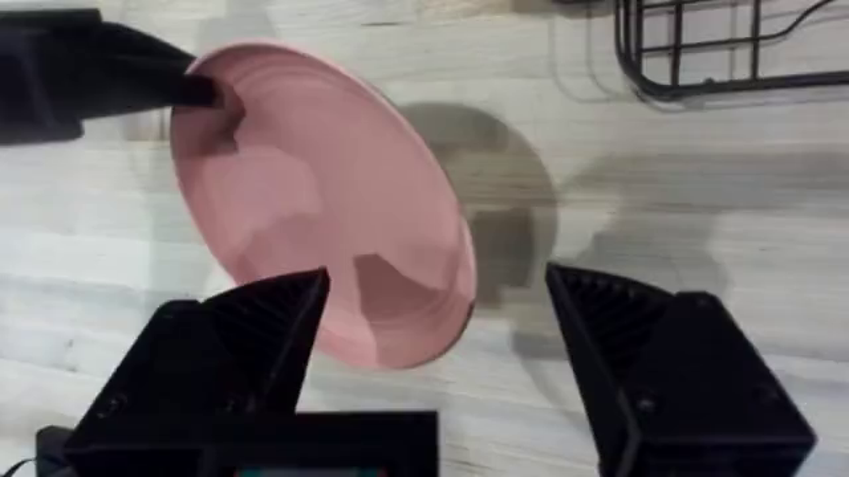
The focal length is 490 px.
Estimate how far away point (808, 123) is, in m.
0.30
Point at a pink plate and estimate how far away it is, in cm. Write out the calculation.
Location: (316, 190)
Edges: (211, 110), (467, 317)
Span in pixels = √((467 − 211)² + (317 − 110)²) = 329 px
Actual span ≈ 15.4 cm
Distance = focal length × actual span / span in pixels = 490 × 15.4 / 329 = 22.9 cm
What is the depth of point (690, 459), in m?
0.10
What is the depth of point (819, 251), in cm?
30.0
